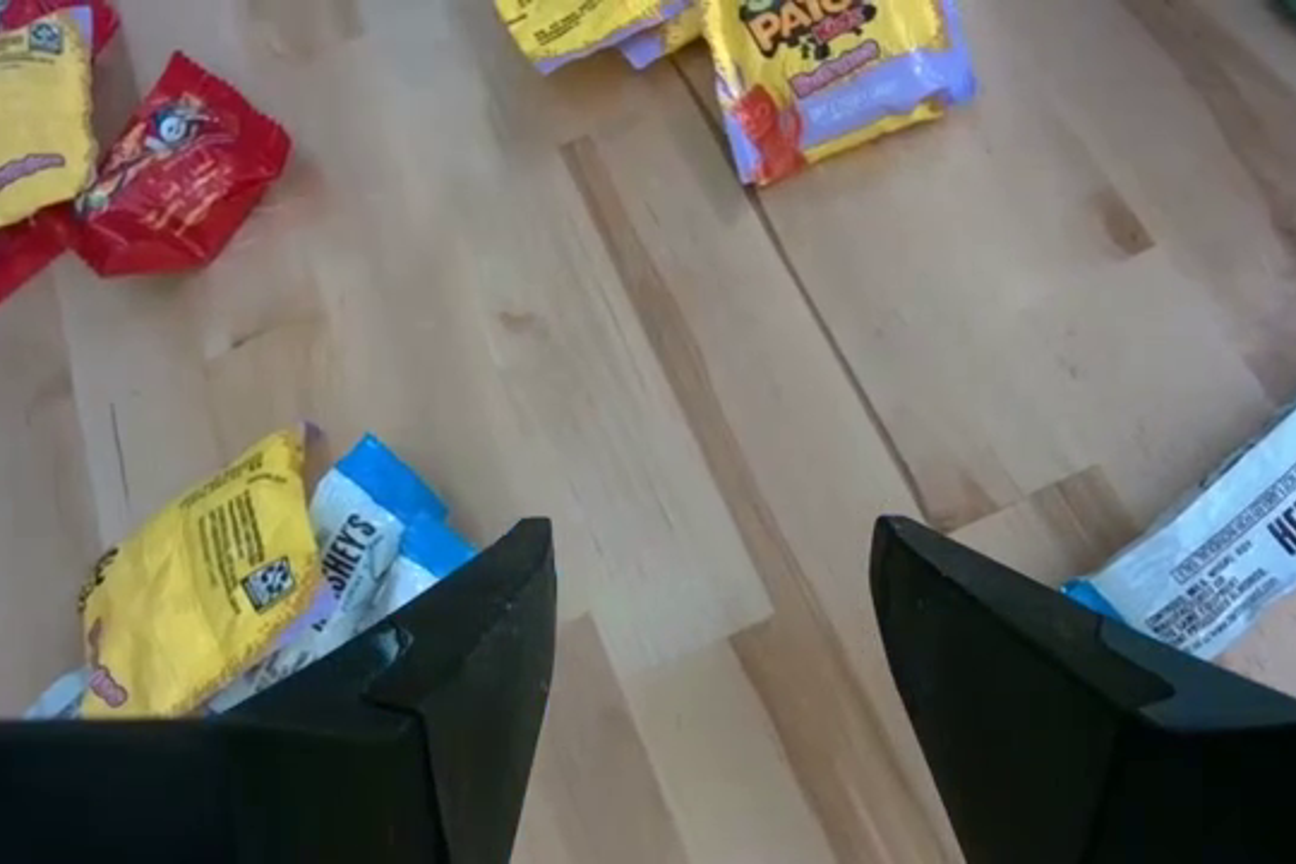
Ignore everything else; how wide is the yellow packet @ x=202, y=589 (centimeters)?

7 centimeters.

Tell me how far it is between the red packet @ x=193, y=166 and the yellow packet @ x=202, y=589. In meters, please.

0.14 meters.

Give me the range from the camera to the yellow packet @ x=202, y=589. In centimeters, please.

19 centimeters.

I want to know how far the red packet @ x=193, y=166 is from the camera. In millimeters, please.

249 millimeters.

